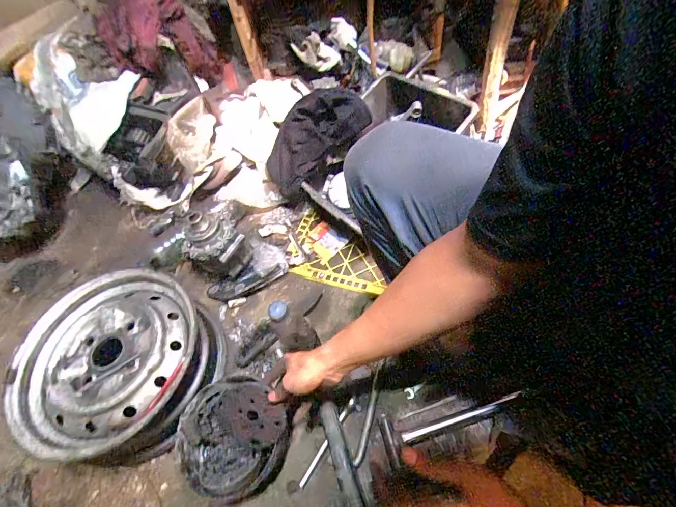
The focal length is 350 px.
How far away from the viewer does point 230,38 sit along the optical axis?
3.031 feet

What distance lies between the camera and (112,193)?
36.47 inches

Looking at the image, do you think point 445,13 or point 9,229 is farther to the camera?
point 445,13

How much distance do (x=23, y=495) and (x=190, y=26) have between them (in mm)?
1017

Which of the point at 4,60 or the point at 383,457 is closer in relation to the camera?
the point at 383,457

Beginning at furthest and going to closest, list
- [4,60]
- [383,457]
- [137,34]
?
[4,60] > [137,34] > [383,457]

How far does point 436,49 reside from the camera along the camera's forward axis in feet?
3.470

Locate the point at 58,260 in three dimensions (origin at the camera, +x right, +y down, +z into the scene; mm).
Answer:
(-774, 20, 959)

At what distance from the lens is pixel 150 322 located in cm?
67.5

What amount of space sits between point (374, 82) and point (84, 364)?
92.8cm

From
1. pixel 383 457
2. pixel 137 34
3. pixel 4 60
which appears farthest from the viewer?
pixel 4 60

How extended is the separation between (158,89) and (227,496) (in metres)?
0.923

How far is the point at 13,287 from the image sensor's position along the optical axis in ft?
3.050

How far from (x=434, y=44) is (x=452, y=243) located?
928mm

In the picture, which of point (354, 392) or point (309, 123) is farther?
point (309, 123)

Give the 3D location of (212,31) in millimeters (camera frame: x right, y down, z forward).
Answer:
(-311, -549, 855)

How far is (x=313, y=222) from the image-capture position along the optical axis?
935mm

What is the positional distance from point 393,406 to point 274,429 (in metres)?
0.230

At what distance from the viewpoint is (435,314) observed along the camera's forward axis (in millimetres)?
390

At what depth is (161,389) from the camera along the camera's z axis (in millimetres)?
607

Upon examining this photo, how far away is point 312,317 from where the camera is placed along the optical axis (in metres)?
0.789

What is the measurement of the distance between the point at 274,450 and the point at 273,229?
0.532m

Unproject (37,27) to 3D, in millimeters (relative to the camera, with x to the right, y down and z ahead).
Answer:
(-734, -552, 846)
